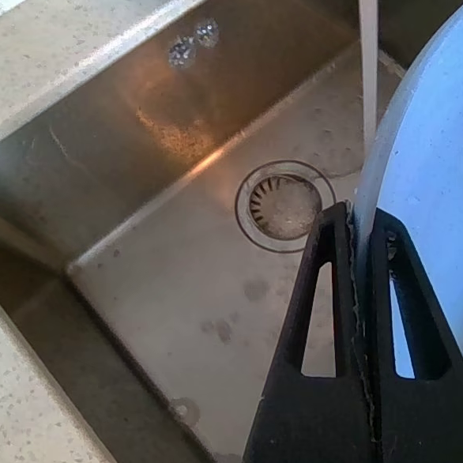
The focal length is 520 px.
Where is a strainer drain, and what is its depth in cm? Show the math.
Pixel: (284, 193)
Edge pixels: (254, 242), (307, 164)
Span in the image = √((307 − 254)² + (242 − 164)²) = 94 px
Physical span ≈ 11.5 cm
Distance = focal length × physical span ÷ span in the image = 520 × 11.5 ÷ 94 = 63.6 cm
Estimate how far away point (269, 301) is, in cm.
56.6
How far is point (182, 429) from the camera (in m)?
0.514
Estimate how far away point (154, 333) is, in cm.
55.2
